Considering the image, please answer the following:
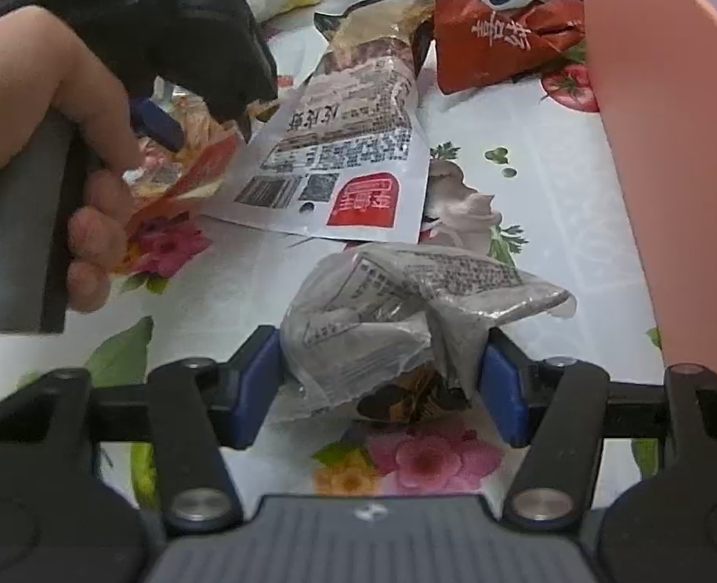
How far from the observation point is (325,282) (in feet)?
0.481

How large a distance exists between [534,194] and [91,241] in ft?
0.632

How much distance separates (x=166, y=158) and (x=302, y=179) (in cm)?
8.8

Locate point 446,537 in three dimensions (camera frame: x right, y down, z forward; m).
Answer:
(0.009, 0.026, 0.056)

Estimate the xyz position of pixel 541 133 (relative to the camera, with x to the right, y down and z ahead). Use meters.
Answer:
(0.099, -0.083, 0.294)

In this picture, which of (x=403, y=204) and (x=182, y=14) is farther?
(x=403, y=204)

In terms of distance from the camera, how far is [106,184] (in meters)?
0.190

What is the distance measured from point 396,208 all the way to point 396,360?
0.474 ft

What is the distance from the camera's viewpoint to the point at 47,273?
0.162 metres

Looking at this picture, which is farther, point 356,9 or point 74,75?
point 356,9

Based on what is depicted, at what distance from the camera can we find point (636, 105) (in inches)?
7.83

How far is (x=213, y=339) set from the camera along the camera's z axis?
23.5cm

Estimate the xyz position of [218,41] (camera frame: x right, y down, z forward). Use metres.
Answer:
(-0.059, -0.101, 0.218)

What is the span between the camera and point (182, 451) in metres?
0.072

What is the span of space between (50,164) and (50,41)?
4.0cm

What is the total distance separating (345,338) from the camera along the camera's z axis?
137 millimetres

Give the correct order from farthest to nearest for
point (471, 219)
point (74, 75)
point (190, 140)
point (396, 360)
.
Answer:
point (190, 140) > point (471, 219) > point (74, 75) > point (396, 360)

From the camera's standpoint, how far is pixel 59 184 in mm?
169

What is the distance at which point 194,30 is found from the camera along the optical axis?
20.8 cm

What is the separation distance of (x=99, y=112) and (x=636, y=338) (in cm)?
20.4

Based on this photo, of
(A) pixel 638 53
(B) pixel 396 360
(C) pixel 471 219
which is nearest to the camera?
(B) pixel 396 360

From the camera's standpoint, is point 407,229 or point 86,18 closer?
point 86,18

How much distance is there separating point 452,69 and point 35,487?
1.031ft
